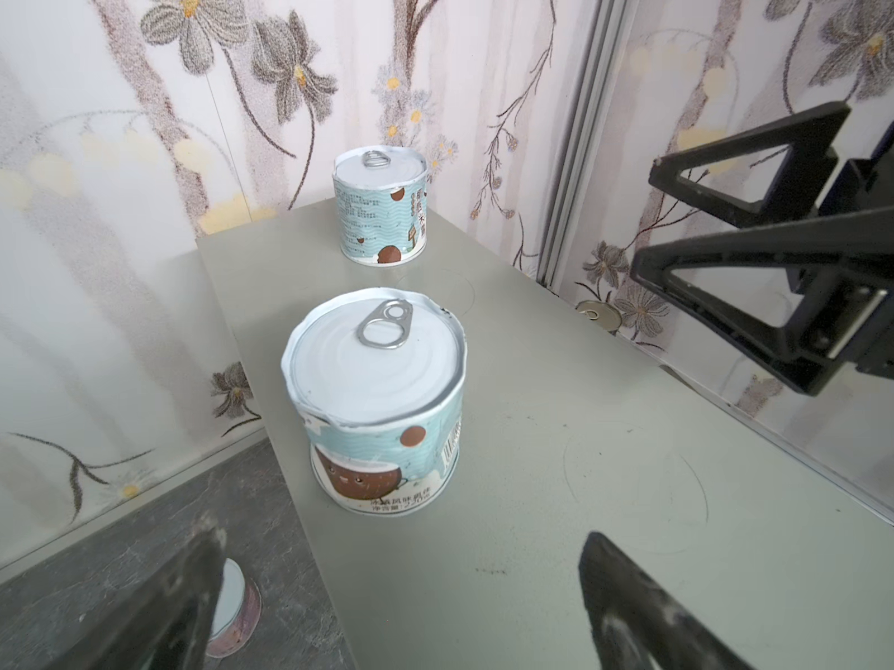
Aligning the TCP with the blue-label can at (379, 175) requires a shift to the left.
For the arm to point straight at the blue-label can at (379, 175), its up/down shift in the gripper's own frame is 2 inches up.
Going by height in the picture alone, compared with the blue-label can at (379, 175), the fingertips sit lower.
